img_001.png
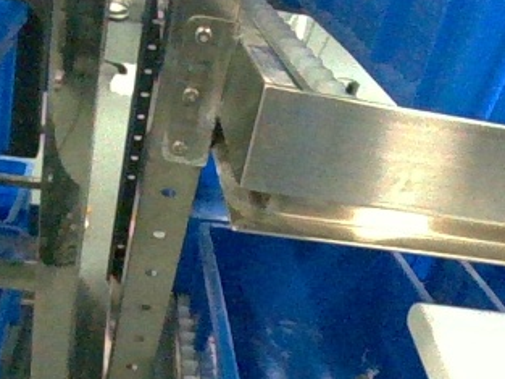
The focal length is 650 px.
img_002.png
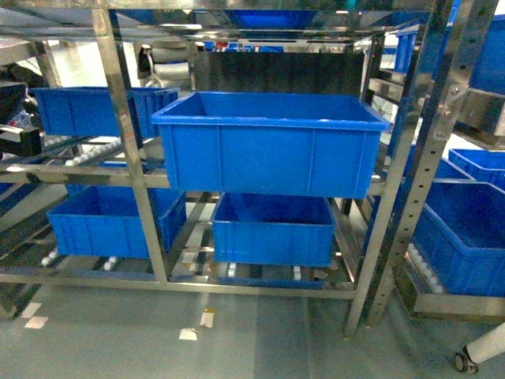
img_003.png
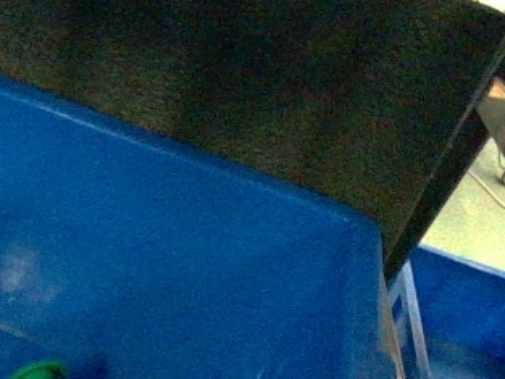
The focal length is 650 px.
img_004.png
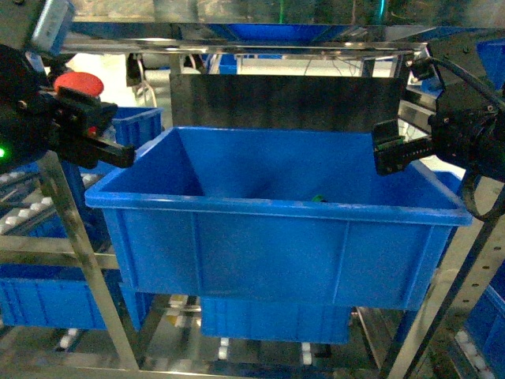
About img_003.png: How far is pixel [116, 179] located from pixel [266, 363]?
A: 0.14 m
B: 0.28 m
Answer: A
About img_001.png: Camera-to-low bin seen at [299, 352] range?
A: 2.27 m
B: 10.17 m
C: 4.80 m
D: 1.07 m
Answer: D
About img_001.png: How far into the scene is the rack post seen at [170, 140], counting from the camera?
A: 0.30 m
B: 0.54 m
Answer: B
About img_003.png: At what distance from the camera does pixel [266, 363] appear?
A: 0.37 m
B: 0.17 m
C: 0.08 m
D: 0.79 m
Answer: A
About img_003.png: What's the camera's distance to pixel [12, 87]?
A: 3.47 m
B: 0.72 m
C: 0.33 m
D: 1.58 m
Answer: C
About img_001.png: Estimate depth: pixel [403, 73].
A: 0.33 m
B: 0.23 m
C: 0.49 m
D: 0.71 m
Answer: C
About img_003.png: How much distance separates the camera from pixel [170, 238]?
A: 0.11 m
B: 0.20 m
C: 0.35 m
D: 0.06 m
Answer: C
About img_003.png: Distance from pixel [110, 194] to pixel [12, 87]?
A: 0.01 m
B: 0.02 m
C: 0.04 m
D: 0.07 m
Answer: D
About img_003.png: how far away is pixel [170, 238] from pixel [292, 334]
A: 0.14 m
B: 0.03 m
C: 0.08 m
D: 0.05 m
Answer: C
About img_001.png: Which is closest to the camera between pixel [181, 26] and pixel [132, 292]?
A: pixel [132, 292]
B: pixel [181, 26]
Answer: B
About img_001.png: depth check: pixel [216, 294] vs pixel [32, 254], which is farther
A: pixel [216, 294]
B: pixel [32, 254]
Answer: A
